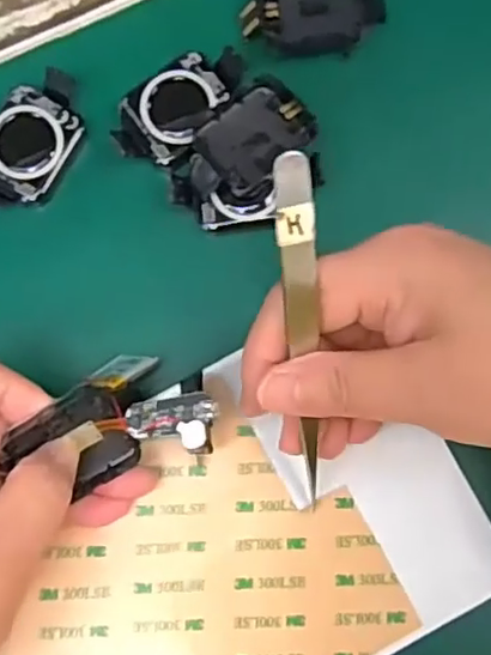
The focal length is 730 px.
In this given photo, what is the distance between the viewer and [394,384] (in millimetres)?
213

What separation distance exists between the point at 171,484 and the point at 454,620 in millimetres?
116

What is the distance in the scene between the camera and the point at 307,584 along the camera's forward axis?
0.265 meters

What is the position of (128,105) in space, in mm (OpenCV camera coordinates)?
(-44, -82, 283)

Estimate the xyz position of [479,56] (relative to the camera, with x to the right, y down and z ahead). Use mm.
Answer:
(92, -105, 294)

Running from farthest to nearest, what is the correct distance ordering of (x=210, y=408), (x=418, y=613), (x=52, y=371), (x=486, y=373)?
(x=52, y=371) > (x=418, y=613) > (x=210, y=408) > (x=486, y=373)

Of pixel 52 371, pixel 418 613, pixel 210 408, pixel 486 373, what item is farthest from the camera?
pixel 52 371

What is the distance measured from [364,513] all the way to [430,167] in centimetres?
13.8

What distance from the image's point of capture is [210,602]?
264 millimetres

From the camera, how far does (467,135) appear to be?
292mm

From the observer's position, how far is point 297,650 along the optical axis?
0.261m

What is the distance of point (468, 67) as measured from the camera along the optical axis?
0.964 ft

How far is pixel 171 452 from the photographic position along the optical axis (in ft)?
0.900

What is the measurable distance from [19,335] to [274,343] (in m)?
0.120

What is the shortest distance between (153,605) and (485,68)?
0.242 metres

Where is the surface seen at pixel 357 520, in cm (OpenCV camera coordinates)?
(4.2, 7.2, 26.7)

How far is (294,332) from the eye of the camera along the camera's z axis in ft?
0.737

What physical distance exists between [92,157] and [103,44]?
0.045 m

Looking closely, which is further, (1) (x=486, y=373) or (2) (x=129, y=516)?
(2) (x=129, y=516)

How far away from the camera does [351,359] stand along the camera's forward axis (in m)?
0.217

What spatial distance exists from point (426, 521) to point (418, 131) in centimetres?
15.2

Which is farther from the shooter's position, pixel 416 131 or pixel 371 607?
pixel 416 131

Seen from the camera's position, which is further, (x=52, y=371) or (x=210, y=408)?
(x=52, y=371)
